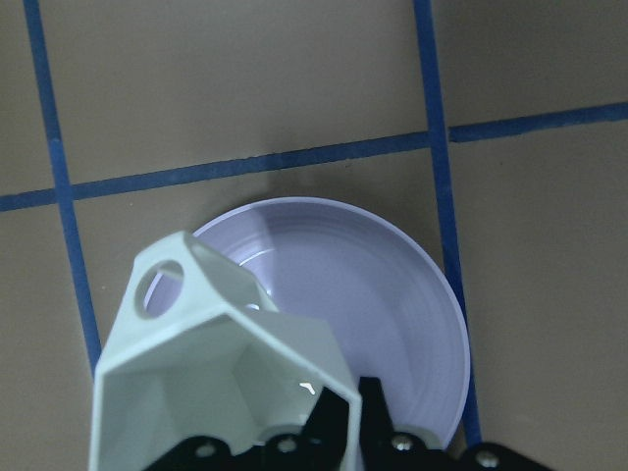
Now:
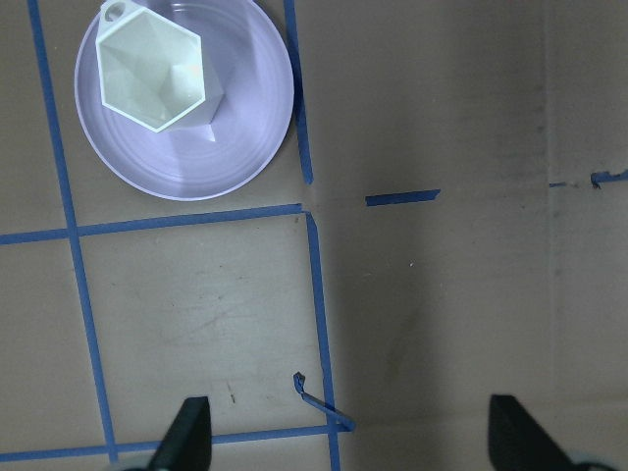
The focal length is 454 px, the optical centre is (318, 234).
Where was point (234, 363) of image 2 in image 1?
out of view
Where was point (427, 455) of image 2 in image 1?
out of view
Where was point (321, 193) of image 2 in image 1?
out of view
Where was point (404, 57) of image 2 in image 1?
out of view
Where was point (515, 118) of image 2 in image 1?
out of view
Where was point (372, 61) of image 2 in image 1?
[579, 296]
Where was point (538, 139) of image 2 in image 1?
out of view
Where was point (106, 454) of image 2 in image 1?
out of view
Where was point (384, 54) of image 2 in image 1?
[598, 285]
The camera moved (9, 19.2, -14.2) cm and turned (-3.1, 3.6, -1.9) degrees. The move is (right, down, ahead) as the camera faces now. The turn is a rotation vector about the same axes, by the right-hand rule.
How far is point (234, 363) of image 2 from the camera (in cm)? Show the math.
In image 1: out of view, so can't triangulate
Depth by eye ≈ 47.8 cm
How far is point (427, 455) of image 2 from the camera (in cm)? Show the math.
In image 1: out of view, so can't triangulate
Depth by eye ≈ 49.4 cm
